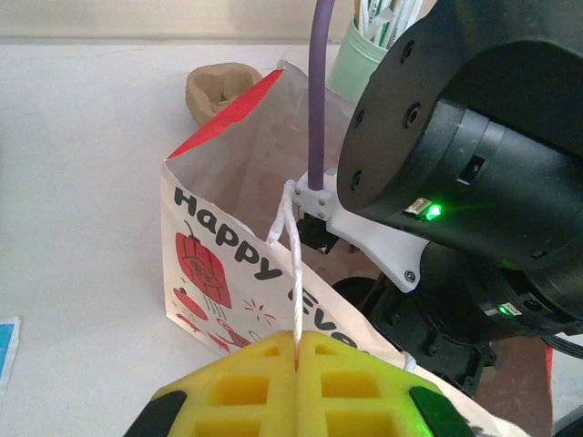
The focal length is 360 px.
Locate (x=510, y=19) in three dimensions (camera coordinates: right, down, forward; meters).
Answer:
(0.043, -0.039, 0.070)

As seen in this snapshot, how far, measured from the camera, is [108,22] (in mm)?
572

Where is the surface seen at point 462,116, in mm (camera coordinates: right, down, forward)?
(39, -23, 81)

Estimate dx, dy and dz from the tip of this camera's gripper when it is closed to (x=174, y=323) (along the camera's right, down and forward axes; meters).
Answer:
(-0.126, 0.077, 0.284)

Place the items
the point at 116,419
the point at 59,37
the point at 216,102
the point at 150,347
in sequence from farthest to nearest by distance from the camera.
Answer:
1. the point at 59,37
2. the point at 216,102
3. the point at 150,347
4. the point at 116,419

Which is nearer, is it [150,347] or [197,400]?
[197,400]

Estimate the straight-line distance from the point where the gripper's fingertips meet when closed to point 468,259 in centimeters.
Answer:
9.6

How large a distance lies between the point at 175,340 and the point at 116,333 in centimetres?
5.9

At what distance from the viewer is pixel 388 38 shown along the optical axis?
1.646 feet

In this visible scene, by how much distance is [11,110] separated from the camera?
46.0 cm

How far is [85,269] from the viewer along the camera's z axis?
15.10 inches

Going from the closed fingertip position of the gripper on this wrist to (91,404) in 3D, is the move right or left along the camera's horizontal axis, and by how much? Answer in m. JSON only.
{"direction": "left", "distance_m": 0.186}

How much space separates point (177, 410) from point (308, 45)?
731 mm

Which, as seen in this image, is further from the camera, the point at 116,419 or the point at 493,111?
the point at 116,419

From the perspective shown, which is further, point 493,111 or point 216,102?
point 216,102

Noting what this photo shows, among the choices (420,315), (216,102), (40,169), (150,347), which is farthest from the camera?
(216,102)

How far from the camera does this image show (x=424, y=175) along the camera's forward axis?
0.09m

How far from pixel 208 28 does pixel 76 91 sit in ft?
0.86

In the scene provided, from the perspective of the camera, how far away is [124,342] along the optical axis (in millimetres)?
357

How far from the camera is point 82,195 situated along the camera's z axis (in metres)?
0.42

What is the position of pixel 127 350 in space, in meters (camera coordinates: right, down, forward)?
(-0.164, 0.133, 0.354)

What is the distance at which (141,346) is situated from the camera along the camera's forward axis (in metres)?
0.36

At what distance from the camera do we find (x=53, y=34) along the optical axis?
0.56m

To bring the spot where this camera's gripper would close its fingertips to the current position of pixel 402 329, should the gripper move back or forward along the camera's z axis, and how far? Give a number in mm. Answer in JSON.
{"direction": "forward", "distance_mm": 77}

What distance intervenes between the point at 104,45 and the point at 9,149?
0.760ft

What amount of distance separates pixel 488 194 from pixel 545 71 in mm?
30
